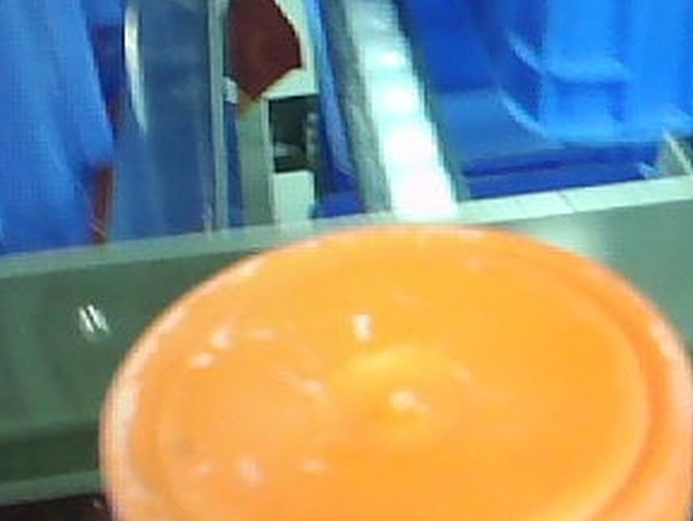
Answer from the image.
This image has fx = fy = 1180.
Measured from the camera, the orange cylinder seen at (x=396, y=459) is 3.4 in away.
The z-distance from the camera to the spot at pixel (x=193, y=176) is 16.4 in.
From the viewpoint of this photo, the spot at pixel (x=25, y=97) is 14.2 in away.
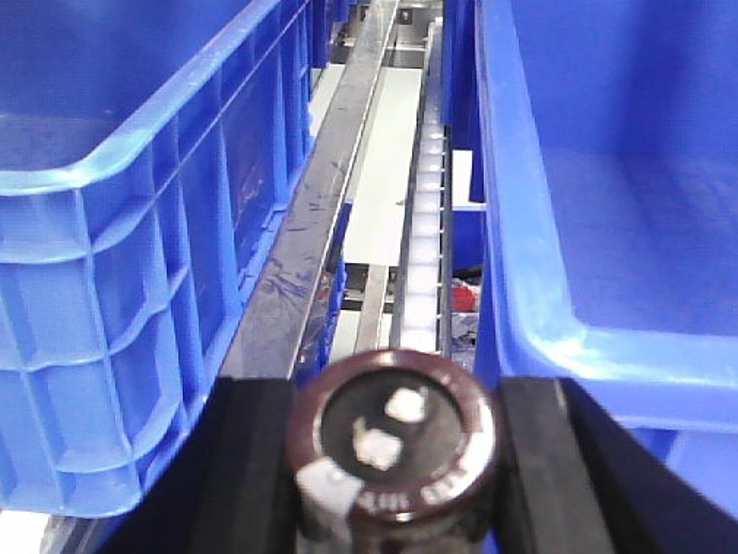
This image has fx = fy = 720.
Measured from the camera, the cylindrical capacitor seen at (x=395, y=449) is 3.7 in away.
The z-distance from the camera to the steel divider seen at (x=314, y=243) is 19.8 in.
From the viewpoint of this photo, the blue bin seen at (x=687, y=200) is 21.5 in away.
